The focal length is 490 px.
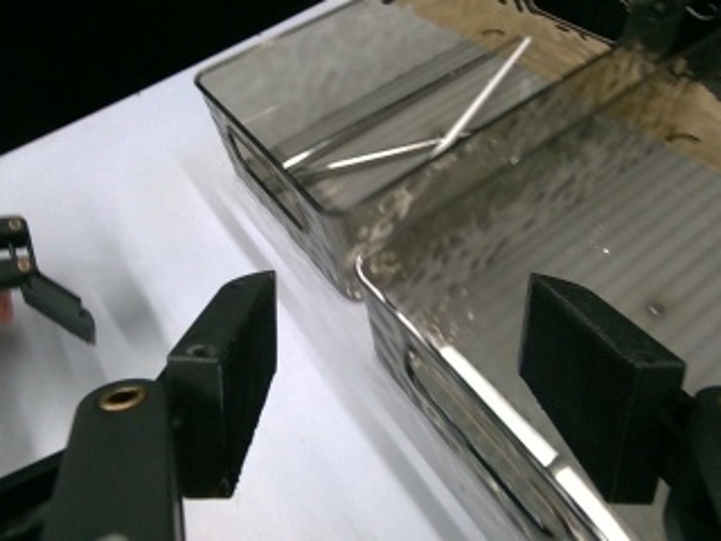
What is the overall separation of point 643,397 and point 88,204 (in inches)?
14.76

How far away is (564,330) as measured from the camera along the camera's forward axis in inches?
3.49

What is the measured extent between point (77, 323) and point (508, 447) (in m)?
0.201

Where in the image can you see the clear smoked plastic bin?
(593, 226)

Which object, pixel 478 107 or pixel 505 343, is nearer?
pixel 505 343

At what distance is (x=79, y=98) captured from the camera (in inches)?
19.14

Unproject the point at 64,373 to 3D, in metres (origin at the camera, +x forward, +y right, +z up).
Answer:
(0.274, -0.169, -0.058)

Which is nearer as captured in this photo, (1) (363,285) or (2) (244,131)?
(1) (363,285)

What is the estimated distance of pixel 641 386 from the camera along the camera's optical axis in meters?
0.071

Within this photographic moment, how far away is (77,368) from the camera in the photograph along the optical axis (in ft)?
0.902

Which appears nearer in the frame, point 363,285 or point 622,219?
point 363,285

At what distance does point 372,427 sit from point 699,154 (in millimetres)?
268

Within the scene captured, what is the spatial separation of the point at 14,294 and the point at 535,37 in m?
0.419

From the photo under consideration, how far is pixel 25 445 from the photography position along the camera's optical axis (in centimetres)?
25.2

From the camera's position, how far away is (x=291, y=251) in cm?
30.6

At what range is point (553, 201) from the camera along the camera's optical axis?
28.1 cm

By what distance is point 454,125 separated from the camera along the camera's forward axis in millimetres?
352

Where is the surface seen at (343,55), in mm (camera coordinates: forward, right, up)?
(350, -12, 154)
